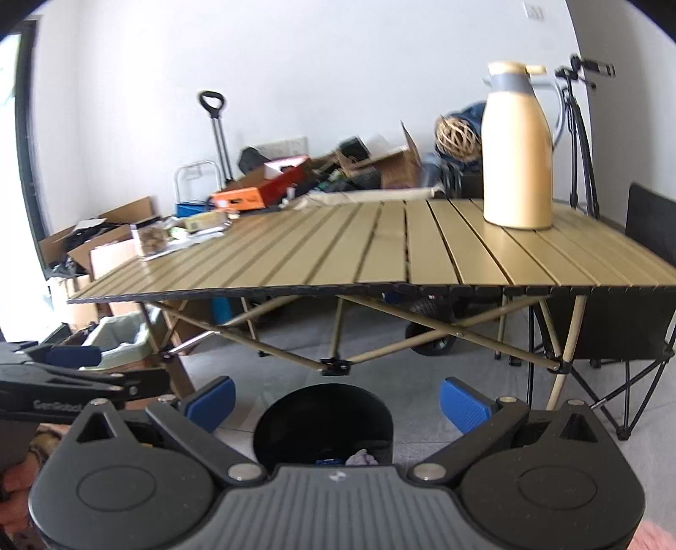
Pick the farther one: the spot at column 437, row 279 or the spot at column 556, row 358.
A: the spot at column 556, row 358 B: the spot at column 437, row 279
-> A: the spot at column 556, row 358
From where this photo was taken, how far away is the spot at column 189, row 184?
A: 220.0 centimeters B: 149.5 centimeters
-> B: 149.5 centimeters
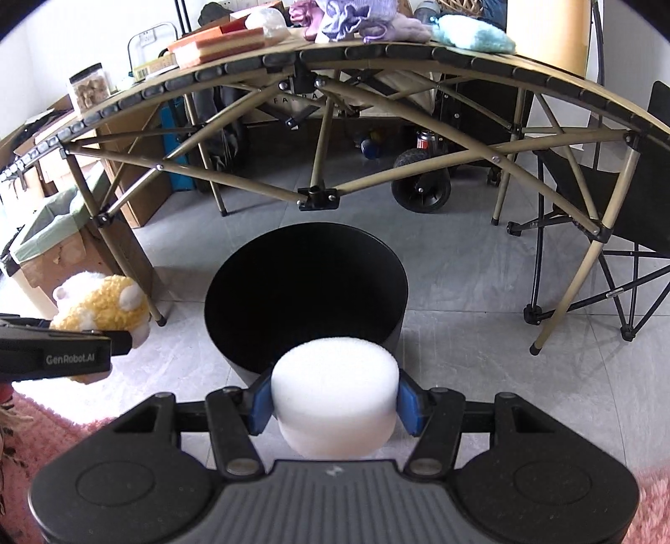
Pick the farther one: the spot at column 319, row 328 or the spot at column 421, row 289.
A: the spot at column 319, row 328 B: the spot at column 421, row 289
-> B: the spot at column 421, row 289
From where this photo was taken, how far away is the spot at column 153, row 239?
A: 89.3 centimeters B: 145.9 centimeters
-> A: 89.3 centimeters
